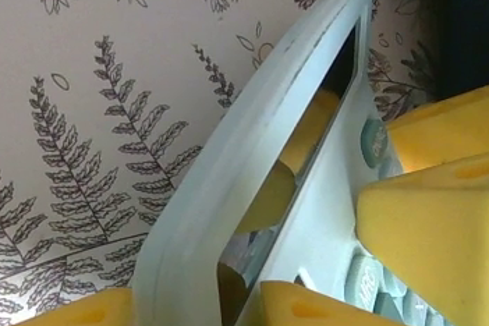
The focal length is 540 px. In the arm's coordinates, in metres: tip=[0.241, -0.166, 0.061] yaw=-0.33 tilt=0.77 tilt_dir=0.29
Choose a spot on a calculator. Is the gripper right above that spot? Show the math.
Calculator: pixel (209, 234)
Going straight down, the gripper lands at: (197, 309)
Error right in the picture ≈ -0.006 m (measured in the arm's xy plane; from this camera angle, the point appears right of the landing spot)
Error up in the picture ≈ 0.016 m
Picture right, in the arm's axes = (cos(yaw), sin(yaw)) = (cos(-0.33), sin(-0.33)) = (0.946, -0.324)
Picture up, in the arm's axes = (-sin(yaw), cos(yaw)) = (0.324, 0.946)
Move = error right * picture right + error up * picture up = -0.006 * (0.946, -0.324) + 0.016 * (0.324, 0.946) = (0.000, 0.017) m
New position = tip + move = (0.241, -0.166) + (0.000, 0.017) = (0.241, -0.149) m
Distance to move = sqrt(0.000^2 + 0.017^2) = 0.017 m
Lined up (within 0.02 m)? 0.017 < 0.02, so yes
